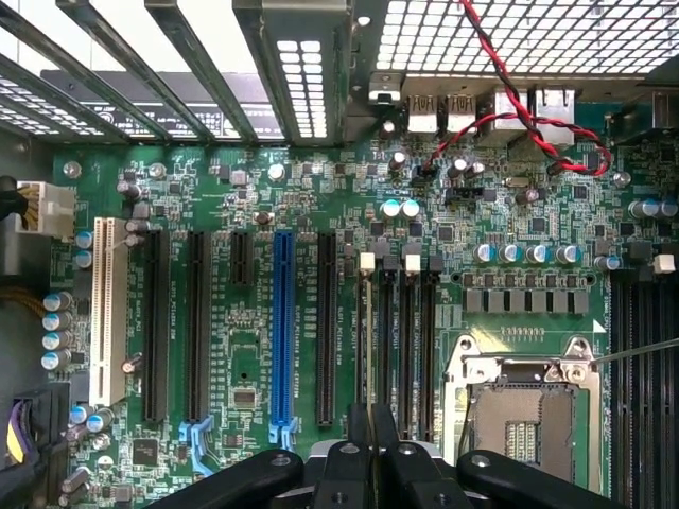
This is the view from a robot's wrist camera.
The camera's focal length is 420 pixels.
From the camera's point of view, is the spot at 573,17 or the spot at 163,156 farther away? the spot at 163,156
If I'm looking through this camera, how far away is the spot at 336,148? 207 millimeters
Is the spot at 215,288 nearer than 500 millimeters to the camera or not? yes
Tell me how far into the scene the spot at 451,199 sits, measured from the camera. 202 millimeters
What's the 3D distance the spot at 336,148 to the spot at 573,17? 109 millimeters
